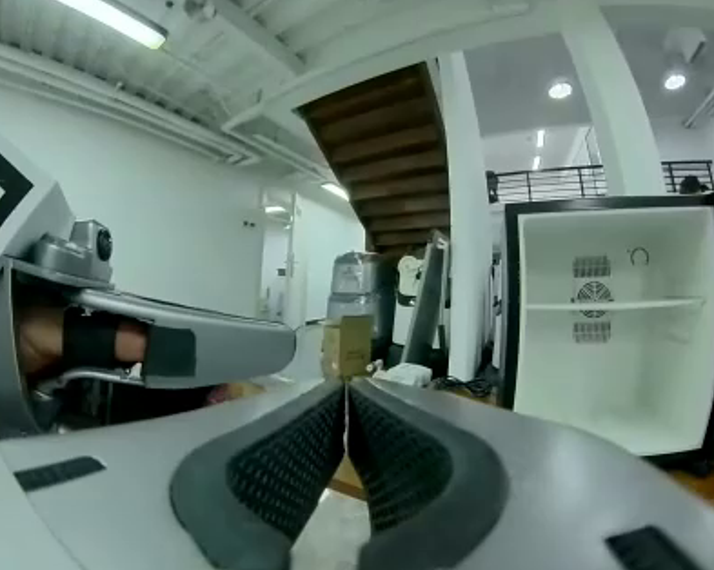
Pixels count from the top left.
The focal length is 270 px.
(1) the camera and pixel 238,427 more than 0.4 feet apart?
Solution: nope
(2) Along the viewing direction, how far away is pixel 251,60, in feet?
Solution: 9.1 feet
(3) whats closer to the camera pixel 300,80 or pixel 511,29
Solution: pixel 511,29
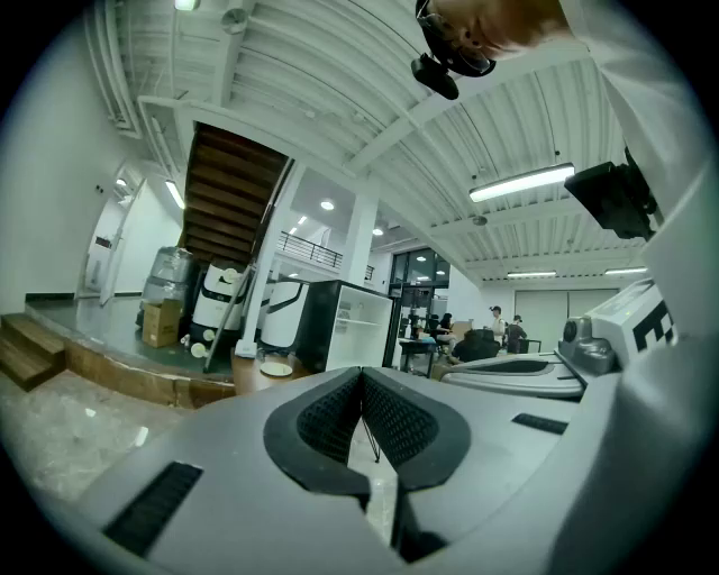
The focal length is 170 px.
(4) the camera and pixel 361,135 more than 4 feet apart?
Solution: yep
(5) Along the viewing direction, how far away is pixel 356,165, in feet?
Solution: 10.4 feet
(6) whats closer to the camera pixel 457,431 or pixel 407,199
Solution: pixel 457,431
